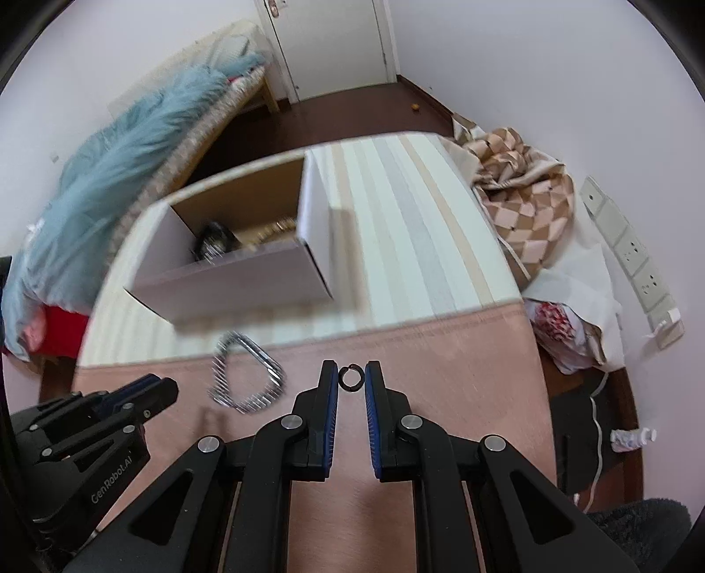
> i need the depth for the surface at column 122, row 356
Report lengths in cm. Number only.
23.7
> i need the depth for the pink cloth near column 441, row 375
Report lengths in cm. Number only.
17.2
> i need the depth for the surface at column 504, row 279
Report lengths in cm. Number only.
19.8
> i need the depth for the surface at column 237, row 445
Report lengths in cm. Number only.
7.1
